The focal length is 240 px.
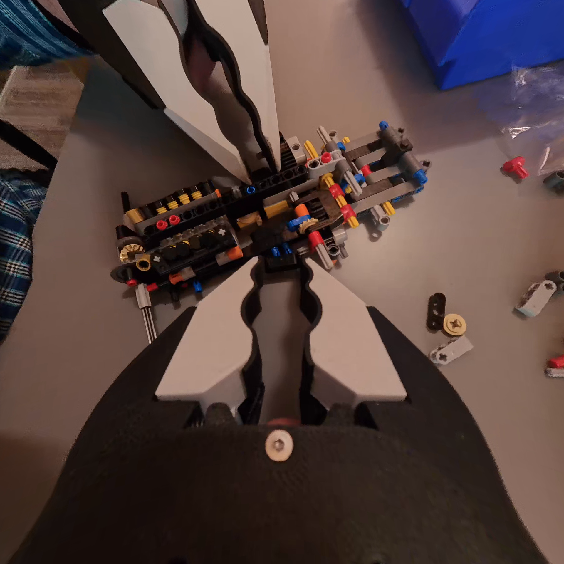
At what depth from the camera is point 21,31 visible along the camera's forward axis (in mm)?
173

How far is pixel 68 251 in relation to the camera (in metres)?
0.180

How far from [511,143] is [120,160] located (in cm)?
29.9

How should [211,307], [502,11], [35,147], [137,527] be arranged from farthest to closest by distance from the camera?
1. [35,147]
2. [502,11]
3. [211,307]
4. [137,527]

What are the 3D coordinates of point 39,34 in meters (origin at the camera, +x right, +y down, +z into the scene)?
(-0.178, -0.182, 0.174)

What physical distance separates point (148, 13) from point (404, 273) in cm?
19.4

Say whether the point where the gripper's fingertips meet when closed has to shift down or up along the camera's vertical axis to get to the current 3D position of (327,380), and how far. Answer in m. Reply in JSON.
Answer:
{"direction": "down", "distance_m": 0.043}

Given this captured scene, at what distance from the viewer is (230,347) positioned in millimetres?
76

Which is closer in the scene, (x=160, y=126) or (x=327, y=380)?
(x=327, y=380)

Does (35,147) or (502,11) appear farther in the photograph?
(35,147)

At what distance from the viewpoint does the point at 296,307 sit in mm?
156

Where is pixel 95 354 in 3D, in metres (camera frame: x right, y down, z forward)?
(-0.125, 0.049, 0.159)

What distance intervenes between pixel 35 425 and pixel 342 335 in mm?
205

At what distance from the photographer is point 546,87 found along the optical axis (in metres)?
0.172

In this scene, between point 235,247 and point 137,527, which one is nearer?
point 137,527

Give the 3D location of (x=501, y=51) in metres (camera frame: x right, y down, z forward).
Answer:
(0.148, -0.156, 0.160)

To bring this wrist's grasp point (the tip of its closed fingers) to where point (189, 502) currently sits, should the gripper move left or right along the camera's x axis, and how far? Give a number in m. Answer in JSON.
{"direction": "left", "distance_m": 0.017}

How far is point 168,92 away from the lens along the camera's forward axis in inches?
4.98

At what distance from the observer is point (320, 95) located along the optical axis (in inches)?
7.66

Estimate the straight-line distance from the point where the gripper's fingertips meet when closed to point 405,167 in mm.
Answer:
102

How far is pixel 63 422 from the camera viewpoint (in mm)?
150

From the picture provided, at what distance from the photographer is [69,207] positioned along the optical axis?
0.620ft

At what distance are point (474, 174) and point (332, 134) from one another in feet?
0.345

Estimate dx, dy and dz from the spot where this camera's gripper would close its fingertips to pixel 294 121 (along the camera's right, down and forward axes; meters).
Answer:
(0.010, -0.114, 0.038)

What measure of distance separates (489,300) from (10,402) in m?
0.315

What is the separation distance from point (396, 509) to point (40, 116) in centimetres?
204.7

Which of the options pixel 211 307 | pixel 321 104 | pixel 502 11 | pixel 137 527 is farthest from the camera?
pixel 321 104
